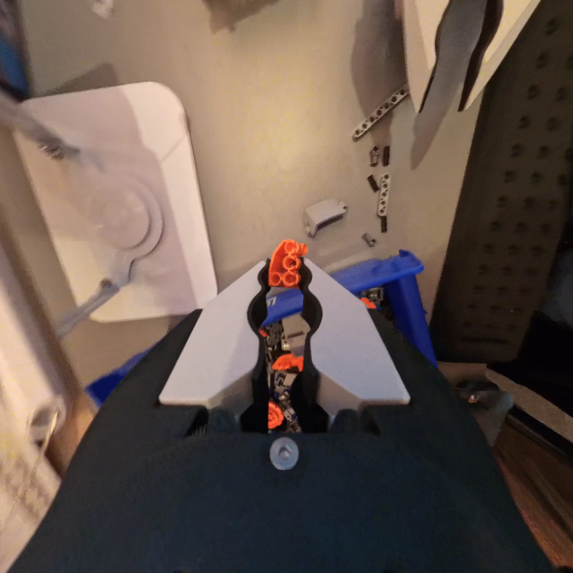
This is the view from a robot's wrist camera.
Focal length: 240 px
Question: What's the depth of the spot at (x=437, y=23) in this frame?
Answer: about 131 mm

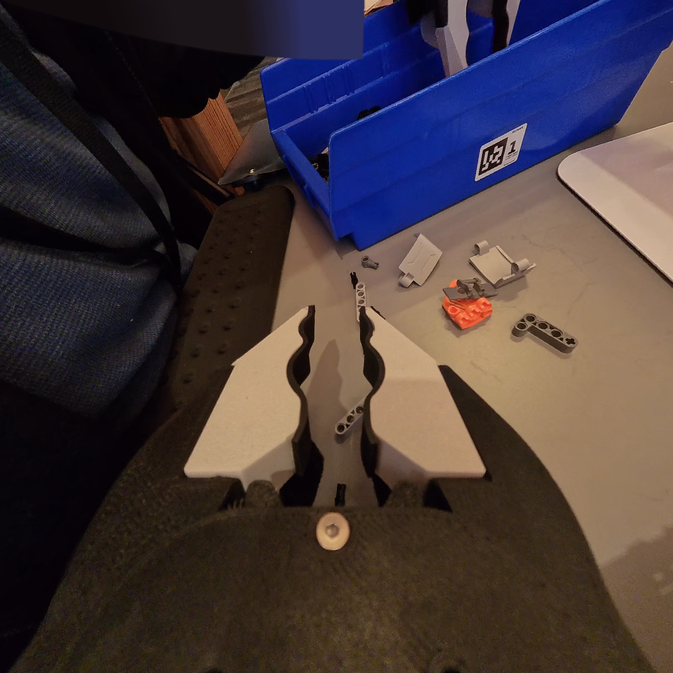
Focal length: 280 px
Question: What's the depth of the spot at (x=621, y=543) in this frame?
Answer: about 122 mm

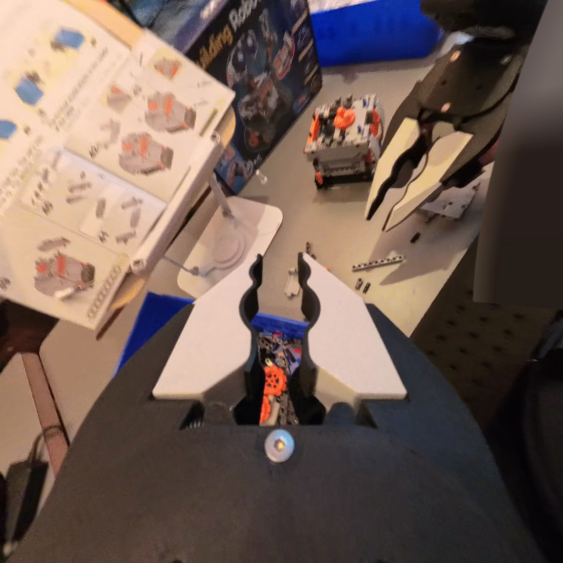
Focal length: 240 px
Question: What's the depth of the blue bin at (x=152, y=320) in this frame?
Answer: about 379 mm

